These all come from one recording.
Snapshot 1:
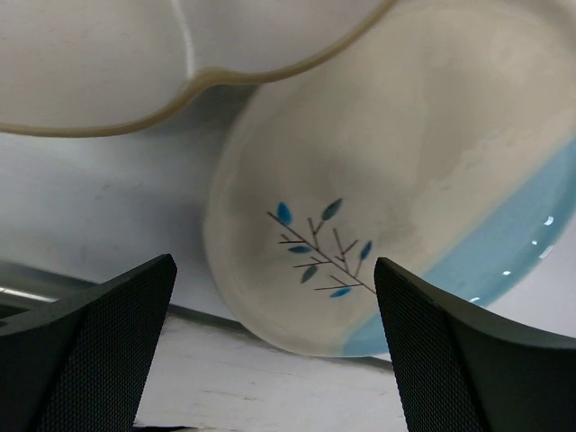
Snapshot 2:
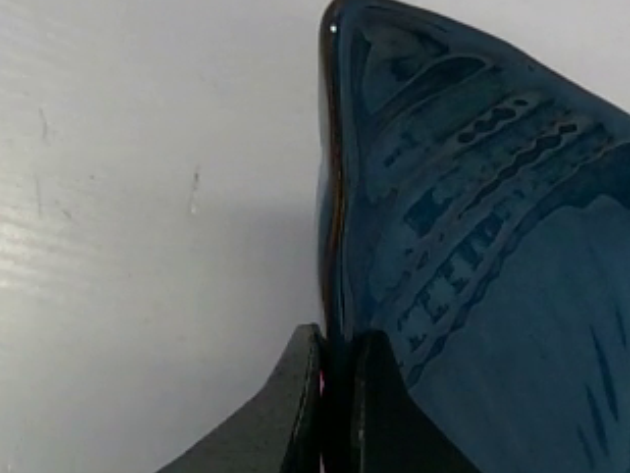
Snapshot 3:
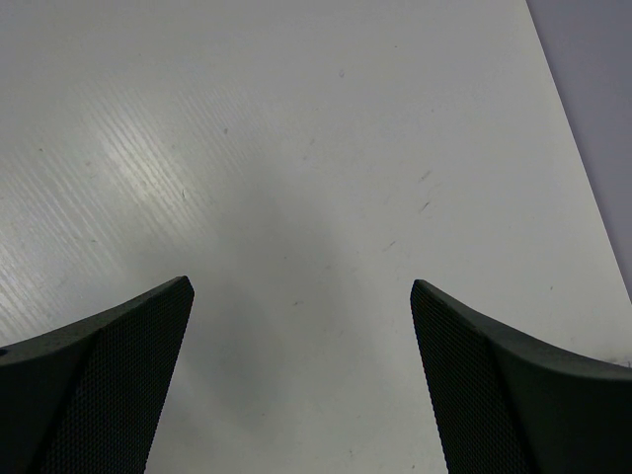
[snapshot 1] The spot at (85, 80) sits 92 millimetres from the camera.
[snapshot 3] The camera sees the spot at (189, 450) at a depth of 264 millimetres.
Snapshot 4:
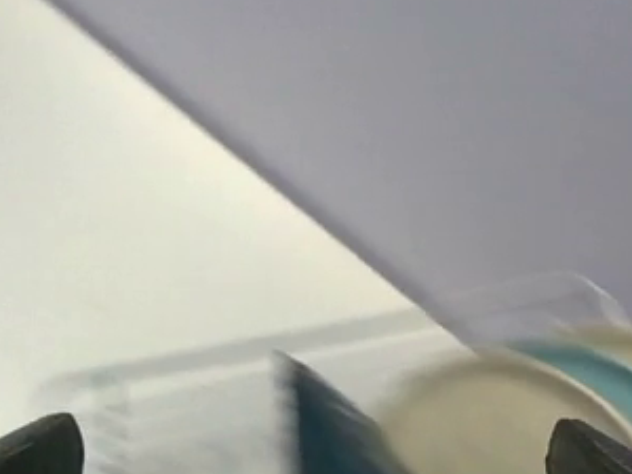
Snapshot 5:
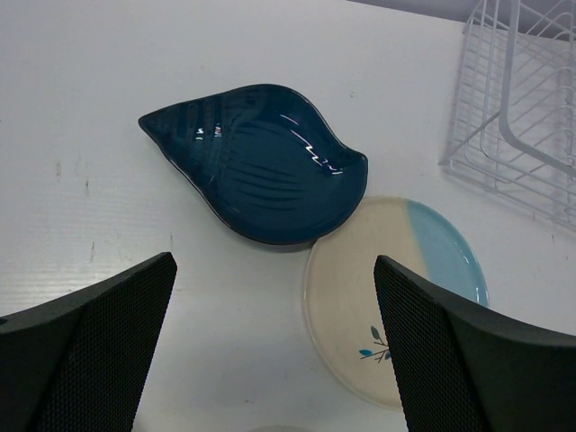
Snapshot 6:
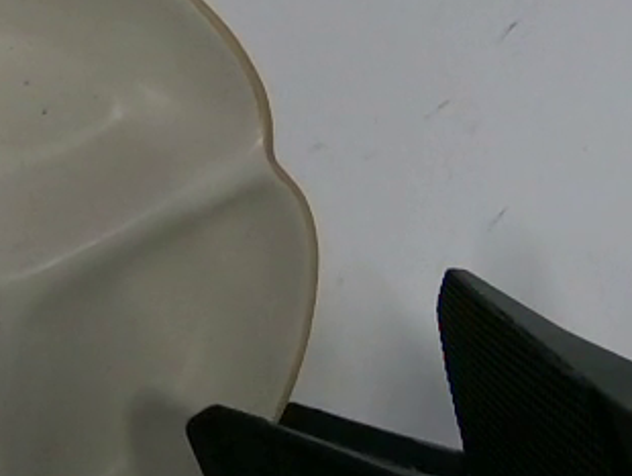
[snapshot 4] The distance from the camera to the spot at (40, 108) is 546 millimetres.
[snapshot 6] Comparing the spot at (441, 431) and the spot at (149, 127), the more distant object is the spot at (441, 431).
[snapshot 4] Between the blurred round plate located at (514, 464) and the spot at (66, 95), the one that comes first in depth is the blurred round plate located at (514, 464).
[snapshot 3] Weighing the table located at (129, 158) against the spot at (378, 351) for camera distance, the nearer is the table located at (129, 158).
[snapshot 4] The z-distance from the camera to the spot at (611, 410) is 331 millimetres.
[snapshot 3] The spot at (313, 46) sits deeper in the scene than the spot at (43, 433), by 239 millimetres.
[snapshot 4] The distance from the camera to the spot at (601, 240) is 433 millimetres.
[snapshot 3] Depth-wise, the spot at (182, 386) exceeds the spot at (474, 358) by 171 millimetres.
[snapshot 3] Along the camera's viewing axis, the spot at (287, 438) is 300 millimetres out.
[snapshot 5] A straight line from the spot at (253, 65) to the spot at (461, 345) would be 376 millimetres long.
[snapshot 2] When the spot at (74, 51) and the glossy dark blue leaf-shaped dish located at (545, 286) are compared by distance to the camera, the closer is the glossy dark blue leaf-shaped dish located at (545, 286).
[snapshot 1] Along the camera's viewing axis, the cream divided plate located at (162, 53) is 92 millimetres out.
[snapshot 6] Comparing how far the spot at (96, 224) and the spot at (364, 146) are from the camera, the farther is the spot at (364, 146).
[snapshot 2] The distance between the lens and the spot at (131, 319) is 235 millimetres.
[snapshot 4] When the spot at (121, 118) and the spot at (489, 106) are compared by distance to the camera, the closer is the spot at (489, 106).
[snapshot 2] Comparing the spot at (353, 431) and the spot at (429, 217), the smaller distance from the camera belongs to the spot at (353, 431).
